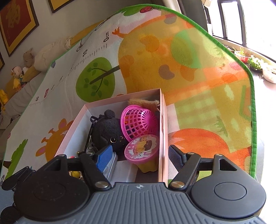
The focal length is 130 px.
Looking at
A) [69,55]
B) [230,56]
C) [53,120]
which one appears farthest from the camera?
[69,55]

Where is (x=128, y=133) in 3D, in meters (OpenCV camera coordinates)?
(-0.018, 0.028, 0.209)

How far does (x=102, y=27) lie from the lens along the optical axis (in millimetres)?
394

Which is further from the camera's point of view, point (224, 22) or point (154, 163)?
point (224, 22)

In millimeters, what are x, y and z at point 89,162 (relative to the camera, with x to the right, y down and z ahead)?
(-34, 32, 79)

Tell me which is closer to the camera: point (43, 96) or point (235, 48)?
point (43, 96)

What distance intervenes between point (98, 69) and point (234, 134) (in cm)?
37.6

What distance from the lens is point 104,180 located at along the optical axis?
0.060 meters

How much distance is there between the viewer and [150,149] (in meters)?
0.165

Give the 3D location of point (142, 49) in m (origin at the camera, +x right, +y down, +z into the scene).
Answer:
(0.006, -0.166, 0.293)

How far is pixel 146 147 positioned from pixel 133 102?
11.7 centimetres

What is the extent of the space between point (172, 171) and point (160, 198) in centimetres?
14.3

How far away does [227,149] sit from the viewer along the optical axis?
0.619ft

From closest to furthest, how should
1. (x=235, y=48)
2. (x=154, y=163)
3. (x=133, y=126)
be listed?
1. (x=154, y=163)
2. (x=133, y=126)
3. (x=235, y=48)

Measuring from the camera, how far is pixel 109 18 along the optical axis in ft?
1.392

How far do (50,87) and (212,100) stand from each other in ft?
2.448

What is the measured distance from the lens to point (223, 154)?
18.6 cm

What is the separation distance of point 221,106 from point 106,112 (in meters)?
0.241

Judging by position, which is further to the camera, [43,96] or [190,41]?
[43,96]

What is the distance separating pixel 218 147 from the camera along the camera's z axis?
0.198 metres

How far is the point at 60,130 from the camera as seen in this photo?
39.1 centimetres

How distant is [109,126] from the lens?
210mm

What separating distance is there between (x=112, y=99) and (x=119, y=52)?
0.135 meters
